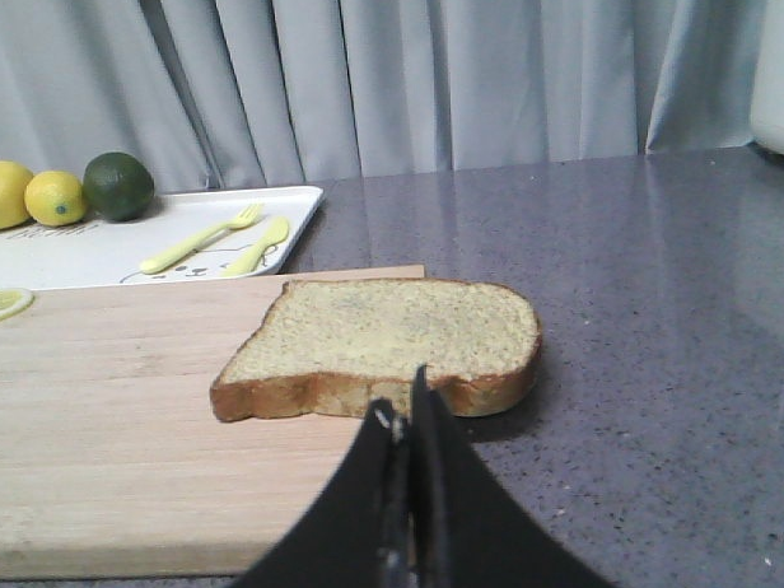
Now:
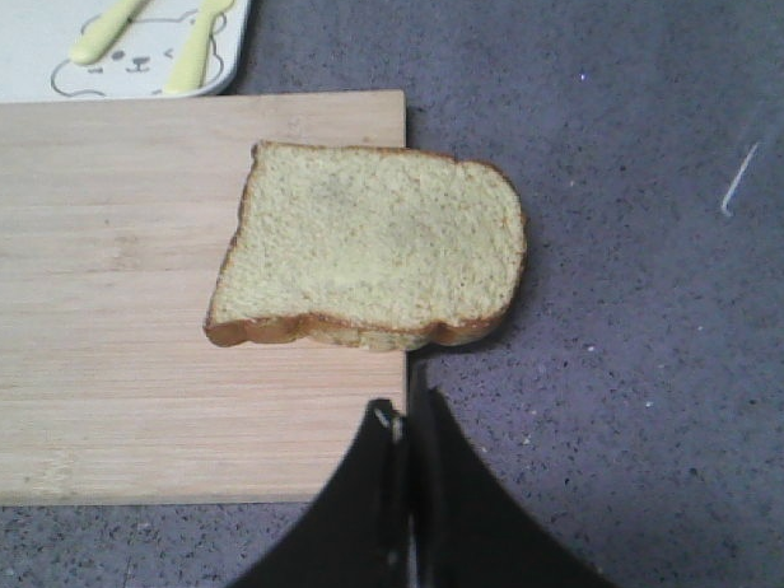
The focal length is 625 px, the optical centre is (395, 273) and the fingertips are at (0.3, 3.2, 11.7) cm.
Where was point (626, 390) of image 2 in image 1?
[673, 466]
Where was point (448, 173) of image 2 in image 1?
[461, 290]
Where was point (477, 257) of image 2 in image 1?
[490, 337]
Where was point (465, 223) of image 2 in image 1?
[477, 317]
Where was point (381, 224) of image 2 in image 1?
[396, 318]
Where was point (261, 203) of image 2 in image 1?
[285, 312]
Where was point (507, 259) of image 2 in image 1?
[521, 339]
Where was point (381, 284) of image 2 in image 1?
[393, 353]
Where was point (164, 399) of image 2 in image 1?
[154, 463]
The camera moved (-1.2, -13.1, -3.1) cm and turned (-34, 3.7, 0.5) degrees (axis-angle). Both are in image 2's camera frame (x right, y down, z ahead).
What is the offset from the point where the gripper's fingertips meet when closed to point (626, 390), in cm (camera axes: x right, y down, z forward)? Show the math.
Same point in image 1: (673, 466)
Lens distortion: small
Without the rotation = (673, 466) rotated by (34, -3.7, -0.5) degrees = (625, 81)
Parallax in y = 81 - 390 = -309 px
Pixels from centre = 81 - 273 = -192 px
Depth = (focal length * move down - pixels from centre * move ahead) / parallax = (625 * (-13.1) - (-192) * (-3.1)) / (-309) = (-8187.5 - 595.2) / (-309) = -8782.7 / (-309) = 28.4 cm
Right of the camera = (x - centre x) * depth / focal length = (626 - 395) * 28.4 / 625 = 10.5 cm
Down from the camera = (y - centre y) * depth / focal length = (390 - 273) * 28.4 / 625 = 5.3 cm
Offset = (right, down, depth) - fingertips = (10.5, 5.3, 28.4) - (0.3, 3.2, 11.7) = (10.2, 2.1, 16.7) cm
Between the fingers? no
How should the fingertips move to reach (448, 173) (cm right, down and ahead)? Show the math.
Same point in image 1: (461, 290)
Lens distortion: small
Without the rotation = (461, 290) rotated by (34, -3.7, -0.5) degrees = (426, -124)
Parallax in y = -124 - 173 = -297 px
Pixels from centre = -124 - 273 = -397 px
Depth = (focal length * move down - pixels from centre * move ahead) / parallax = (625 * (-13.1) - (-397) * (-3.1)) / (-297) = (-8187.5 - 1230.7) / (-297) = -9418.2 / (-297) = 31.7 cm
Right of the camera = (x - centre x) * depth / focal length = (448 - 395) * 31.7 / 625 = 2.7 cm
Down from the camera = (y - centre y) * depth / focal length = (173 - 273) * 31.7 / 625 = -5.1 cm
Offset = (right, down, depth) - fingertips = (2.7, -5.1, 31.7) - (0.3, 3.2, 11.7) = (2.4, -8.3, 20.0) cm
Between the fingers? no
